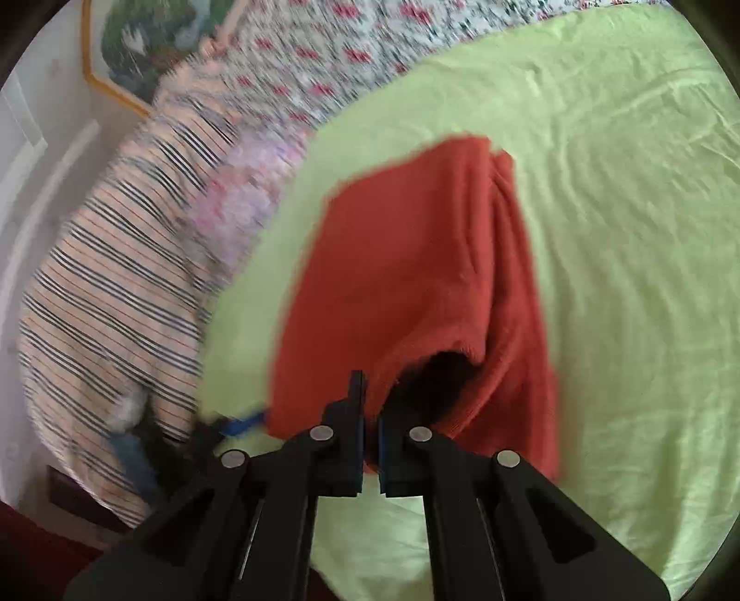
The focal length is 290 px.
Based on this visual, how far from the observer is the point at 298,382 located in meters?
0.236

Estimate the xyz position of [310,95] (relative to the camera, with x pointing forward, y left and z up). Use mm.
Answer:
(516, 131, 479)

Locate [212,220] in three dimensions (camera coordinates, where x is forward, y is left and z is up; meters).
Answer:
(0.616, 0.386, 0.211)

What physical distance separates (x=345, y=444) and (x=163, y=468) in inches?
7.86

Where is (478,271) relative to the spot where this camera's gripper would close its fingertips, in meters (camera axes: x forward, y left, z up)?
(0.024, -0.062, 0.056)

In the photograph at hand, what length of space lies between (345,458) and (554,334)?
136 millimetres

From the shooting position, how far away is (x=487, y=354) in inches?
5.17

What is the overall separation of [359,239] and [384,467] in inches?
7.62

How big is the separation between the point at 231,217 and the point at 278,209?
123 mm

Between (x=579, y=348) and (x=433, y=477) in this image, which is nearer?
(x=433, y=477)

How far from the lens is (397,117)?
37.9cm

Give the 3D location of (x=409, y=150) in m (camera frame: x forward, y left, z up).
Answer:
(0.336, -0.056, 0.204)

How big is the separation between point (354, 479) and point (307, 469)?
0.045ft

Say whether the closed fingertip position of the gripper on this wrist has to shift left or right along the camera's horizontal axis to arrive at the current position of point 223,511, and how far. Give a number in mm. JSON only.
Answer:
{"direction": "left", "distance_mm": 36}

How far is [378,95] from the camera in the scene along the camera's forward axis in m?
0.434

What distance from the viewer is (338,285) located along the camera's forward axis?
9.25 inches

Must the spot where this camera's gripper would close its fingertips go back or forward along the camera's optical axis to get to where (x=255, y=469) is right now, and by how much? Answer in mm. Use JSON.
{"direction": "back", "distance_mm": 62}

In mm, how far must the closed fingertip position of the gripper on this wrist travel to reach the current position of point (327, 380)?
88

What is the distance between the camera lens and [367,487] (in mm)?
174

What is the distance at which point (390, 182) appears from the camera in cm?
25.7

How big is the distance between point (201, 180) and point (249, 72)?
0.321 metres

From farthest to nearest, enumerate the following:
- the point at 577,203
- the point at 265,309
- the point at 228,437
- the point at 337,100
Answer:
the point at 337,100, the point at 265,309, the point at 228,437, the point at 577,203

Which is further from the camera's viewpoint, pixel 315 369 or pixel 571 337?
pixel 315 369

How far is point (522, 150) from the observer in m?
0.220

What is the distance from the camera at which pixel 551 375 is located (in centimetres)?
12.3

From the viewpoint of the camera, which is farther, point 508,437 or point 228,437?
point 228,437

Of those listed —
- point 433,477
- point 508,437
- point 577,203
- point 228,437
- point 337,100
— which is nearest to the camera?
point 433,477
